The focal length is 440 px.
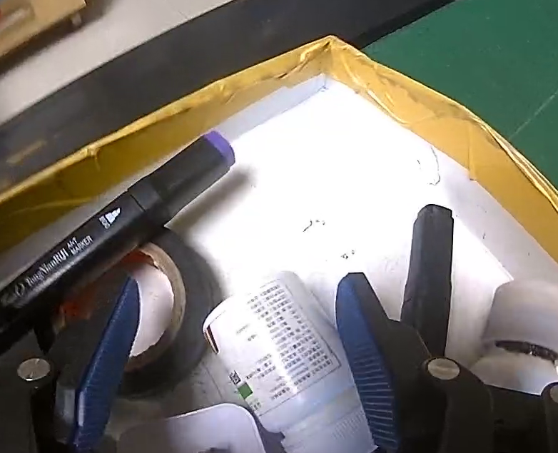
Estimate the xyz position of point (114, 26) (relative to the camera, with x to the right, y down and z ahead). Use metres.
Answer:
(-0.546, -0.665, 1.285)

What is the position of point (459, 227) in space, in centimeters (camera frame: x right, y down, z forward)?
(6.8, 0.2, 15.6)

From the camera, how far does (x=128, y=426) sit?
0.128 metres

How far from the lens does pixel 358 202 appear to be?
0.539 ft

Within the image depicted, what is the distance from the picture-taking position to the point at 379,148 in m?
0.171

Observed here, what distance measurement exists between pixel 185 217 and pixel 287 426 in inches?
3.36

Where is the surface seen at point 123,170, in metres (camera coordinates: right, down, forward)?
(-0.055, -0.019, 0.149)

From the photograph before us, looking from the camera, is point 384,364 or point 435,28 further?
point 435,28

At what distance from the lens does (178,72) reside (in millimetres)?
193

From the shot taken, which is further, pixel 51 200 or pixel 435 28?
pixel 435 28

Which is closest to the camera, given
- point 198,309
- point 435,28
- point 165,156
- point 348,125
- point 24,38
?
point 198,309

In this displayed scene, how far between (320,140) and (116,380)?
0.400ft

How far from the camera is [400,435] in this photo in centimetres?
7.2

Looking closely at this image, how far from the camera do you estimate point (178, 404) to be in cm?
13.1

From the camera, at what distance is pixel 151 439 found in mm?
106

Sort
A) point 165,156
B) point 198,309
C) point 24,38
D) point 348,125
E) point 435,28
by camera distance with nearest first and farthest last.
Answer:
point 198,309 → point 165,156 → point 348,125 → point 435,28 → point 24,38

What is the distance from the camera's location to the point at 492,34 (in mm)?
212

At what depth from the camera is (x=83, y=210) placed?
0.486 ft

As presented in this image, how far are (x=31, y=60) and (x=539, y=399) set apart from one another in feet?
5.091

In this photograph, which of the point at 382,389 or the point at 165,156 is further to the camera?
the point at 165,156

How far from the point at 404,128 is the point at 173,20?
1.358 meters

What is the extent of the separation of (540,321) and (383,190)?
0.078 meters

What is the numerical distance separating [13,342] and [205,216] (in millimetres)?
82
